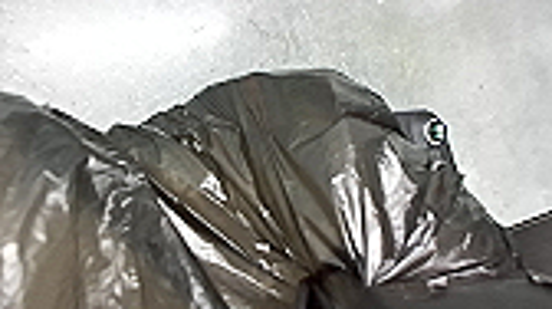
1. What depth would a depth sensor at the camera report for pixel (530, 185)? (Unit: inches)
53.5
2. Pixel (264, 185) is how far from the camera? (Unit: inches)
5.3
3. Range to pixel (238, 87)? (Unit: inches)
6.6
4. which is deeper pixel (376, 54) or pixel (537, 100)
pixel (537, 100)
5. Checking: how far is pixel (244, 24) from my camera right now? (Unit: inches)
31.3
